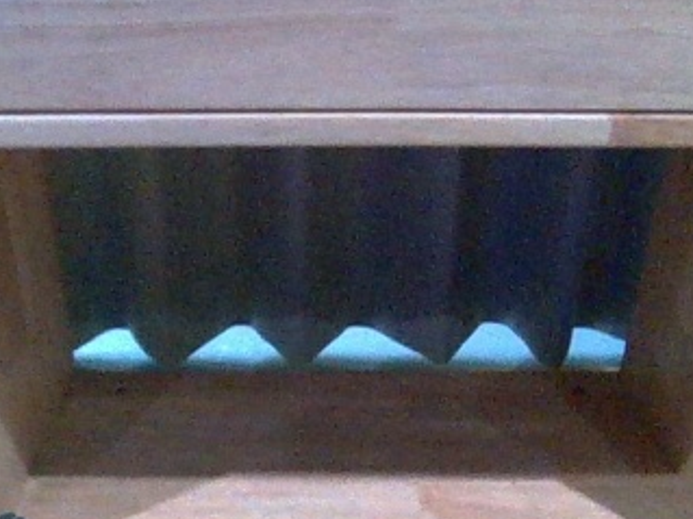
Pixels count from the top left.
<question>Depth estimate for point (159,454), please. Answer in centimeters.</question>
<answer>73.9</answer>
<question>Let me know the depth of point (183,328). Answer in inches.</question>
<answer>33.9</answer>
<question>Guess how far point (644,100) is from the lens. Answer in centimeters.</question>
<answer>41.1</answer>
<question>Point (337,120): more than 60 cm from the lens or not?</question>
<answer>no</answer>
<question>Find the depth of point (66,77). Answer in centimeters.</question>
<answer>39.8</answer>
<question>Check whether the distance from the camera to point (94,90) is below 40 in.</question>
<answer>yes</answer>
